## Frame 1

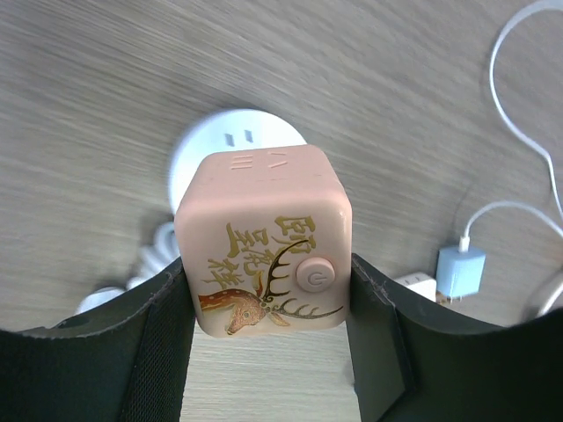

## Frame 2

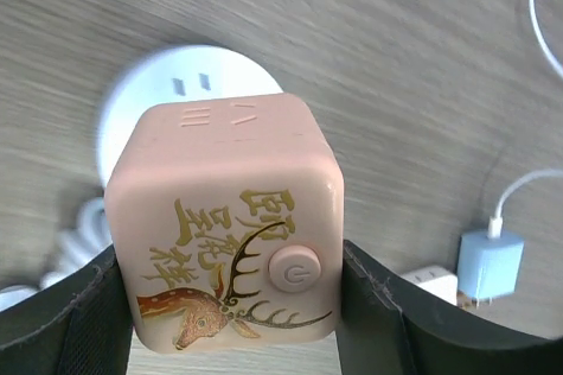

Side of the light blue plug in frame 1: right.
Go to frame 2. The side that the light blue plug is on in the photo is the right.
